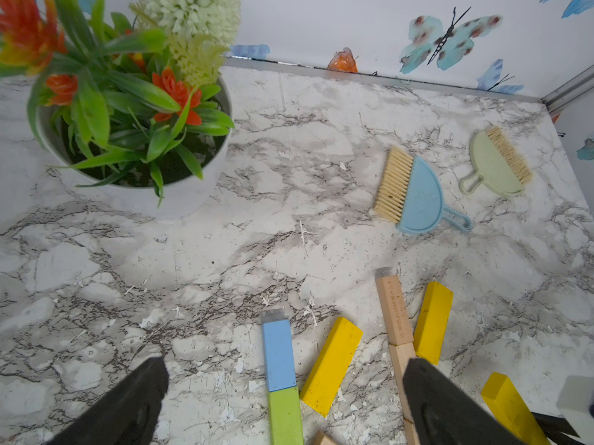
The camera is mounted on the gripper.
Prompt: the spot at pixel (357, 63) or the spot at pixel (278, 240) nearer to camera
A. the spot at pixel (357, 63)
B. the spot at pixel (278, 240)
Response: B

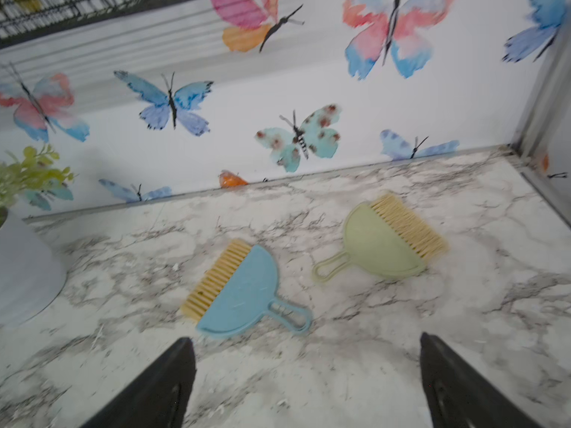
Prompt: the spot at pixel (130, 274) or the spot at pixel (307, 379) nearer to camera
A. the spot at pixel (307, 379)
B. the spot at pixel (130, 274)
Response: A

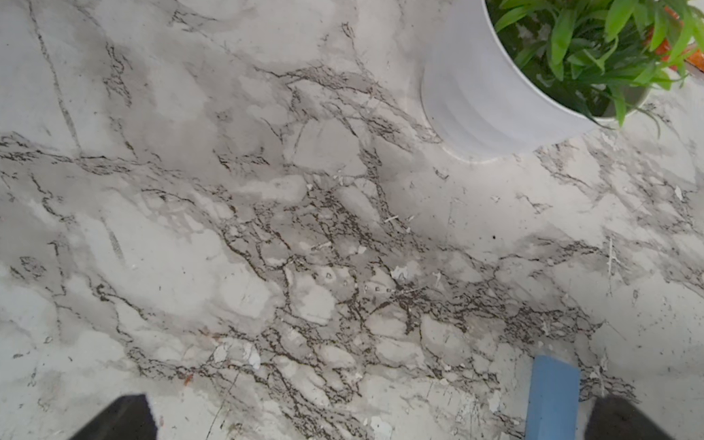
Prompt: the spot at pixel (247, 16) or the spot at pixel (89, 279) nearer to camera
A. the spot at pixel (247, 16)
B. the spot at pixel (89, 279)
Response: B

